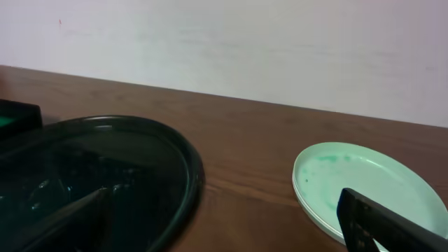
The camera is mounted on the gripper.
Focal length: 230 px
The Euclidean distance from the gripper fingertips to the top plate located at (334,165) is 32.5cm.
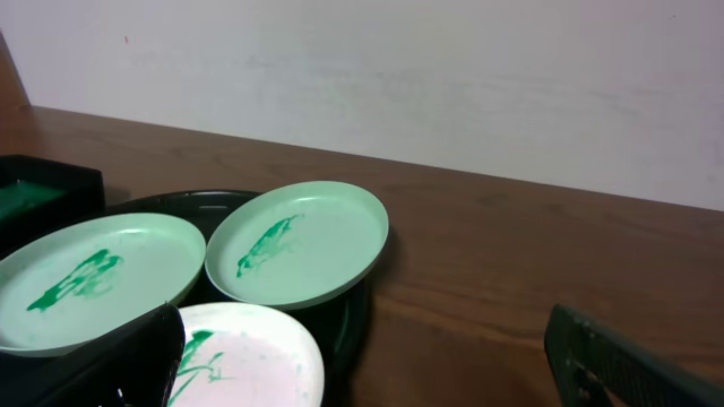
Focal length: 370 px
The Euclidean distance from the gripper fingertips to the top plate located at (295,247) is 28.7cm.
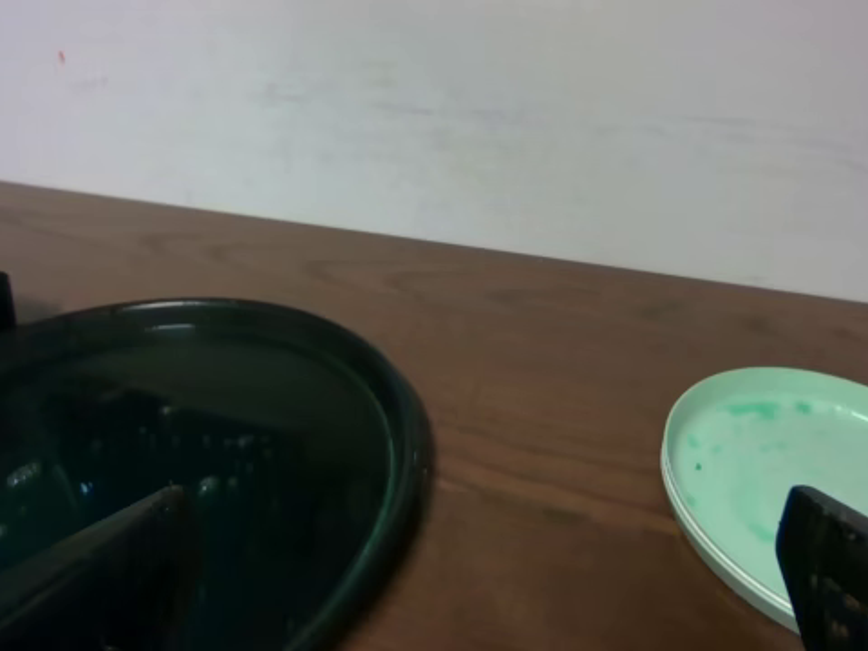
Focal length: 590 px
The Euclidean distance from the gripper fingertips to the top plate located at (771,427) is 32.6cm.
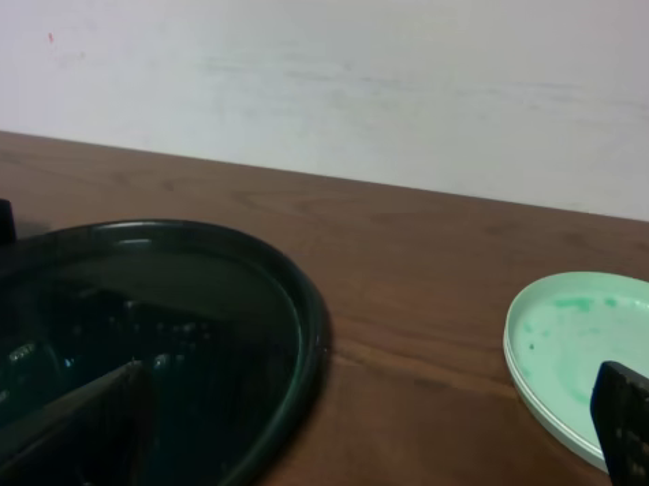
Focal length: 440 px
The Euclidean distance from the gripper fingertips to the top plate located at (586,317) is 32.6cm.
